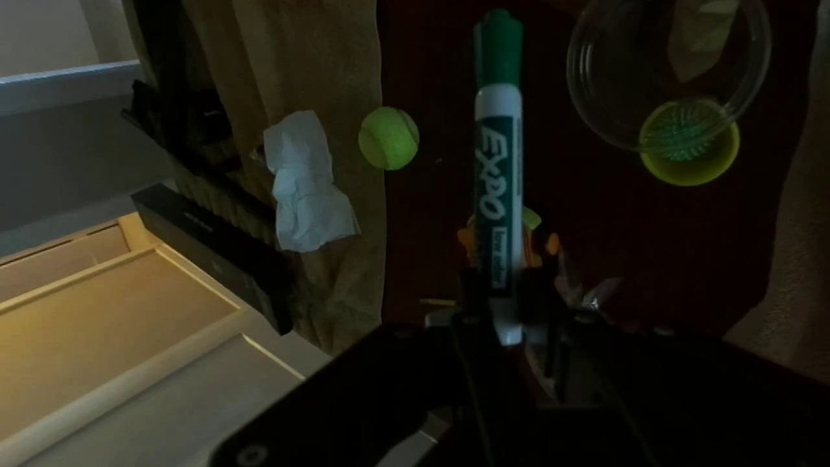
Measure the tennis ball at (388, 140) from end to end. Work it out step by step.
Actual span ≈ 5.9 cm
Edges: (380, 167), (398, 109)
Apparent span = √((398 − 380)² + (167 − 109)²) = 61 px
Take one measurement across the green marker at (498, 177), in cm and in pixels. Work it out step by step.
Actual span ≈ 1.6 cm
Edges: (474, 177), (521, 177)
Apparent span = 521 − 474 = 47 px
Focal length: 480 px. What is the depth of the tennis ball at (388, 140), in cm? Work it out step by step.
Depth = focal length × actual span ÷ apparent span = 480 × 5.9 ÷ 61 = 46.4 cm
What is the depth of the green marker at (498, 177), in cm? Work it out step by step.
Depth = focal length × actual span ÷ apparent span = 480 × 1.6 ÷ 47 = 16.3 cm
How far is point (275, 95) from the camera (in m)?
0.60
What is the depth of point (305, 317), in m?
0.81
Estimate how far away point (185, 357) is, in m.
2.45
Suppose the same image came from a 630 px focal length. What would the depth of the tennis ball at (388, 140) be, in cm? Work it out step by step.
Depth = focal length × actual span ÷ apparent span = 630 × 5.9 ÷ 61 = 60.9 cm
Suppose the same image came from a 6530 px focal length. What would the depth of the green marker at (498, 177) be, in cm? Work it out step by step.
Depth = focal length × actual span ÷ apparent span = 6530 × 1.6 ÷ 47 = 222.3 cm
